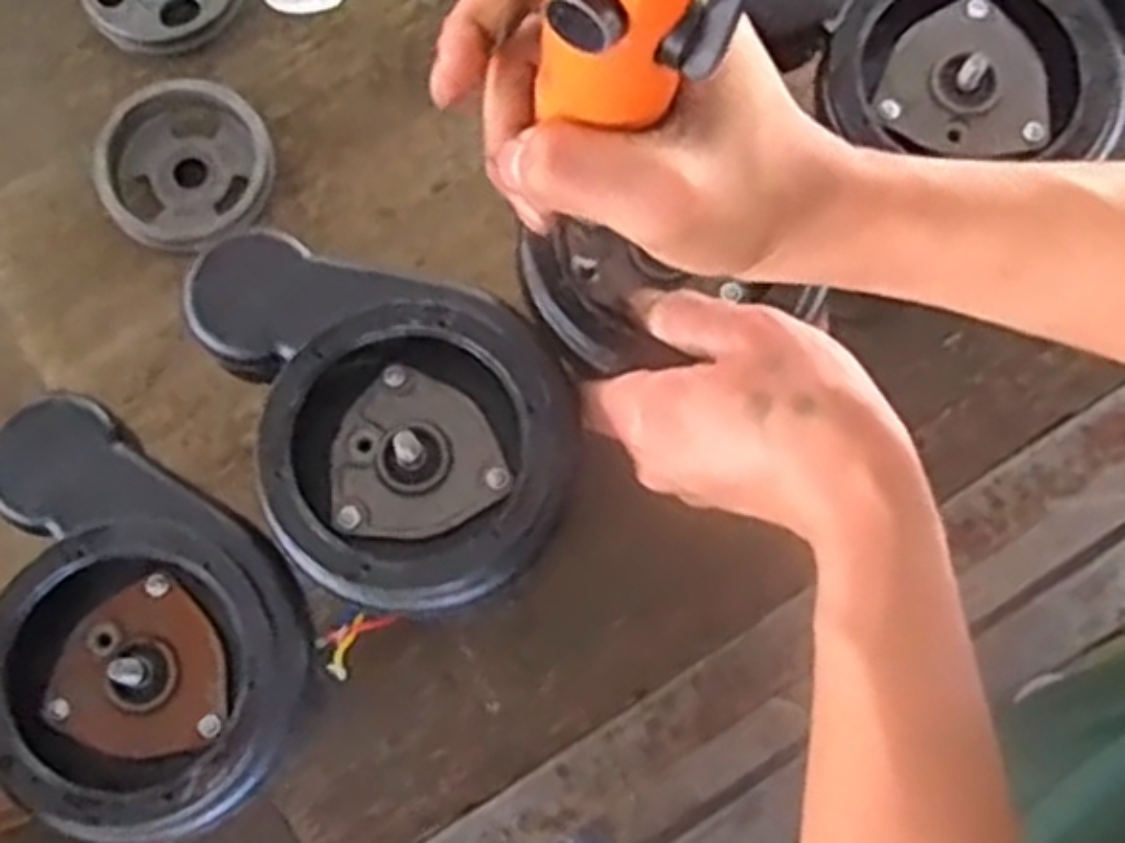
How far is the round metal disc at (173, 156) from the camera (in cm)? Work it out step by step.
Endpoints: (91, 169), (276, 169)
Actual span ≈ 9.7 cm
Span in the image = 276 - 91 = 185 px
Focal length ≈ 1220 px
Depth = focal length · actual span / span in the image = 1220 · 9.7 / 185 = 64.0 cm
